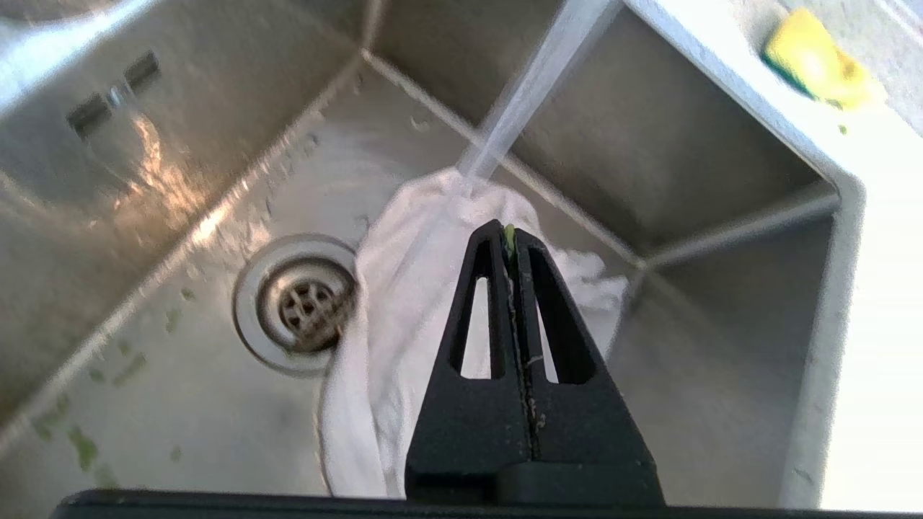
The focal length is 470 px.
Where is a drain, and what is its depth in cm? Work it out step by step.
Position in the image: (296, 283)
Edges: (263, 361), (324, 236)
Span in pixels = sqrt((324 - 263)^2 + (361 - 236)^2) = 139 px
Physical span ≈ 12.4 cm
Distance from the camera = focal length * physical span / span in pixels = 470 * 12.4 / 139 = 41.9 cm
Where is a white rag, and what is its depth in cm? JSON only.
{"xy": [392, 334], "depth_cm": 42.9}
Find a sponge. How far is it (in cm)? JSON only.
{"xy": [802, 55], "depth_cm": 34.2}
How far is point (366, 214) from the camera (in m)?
0.462
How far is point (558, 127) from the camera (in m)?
0.473
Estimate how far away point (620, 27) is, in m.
0.353
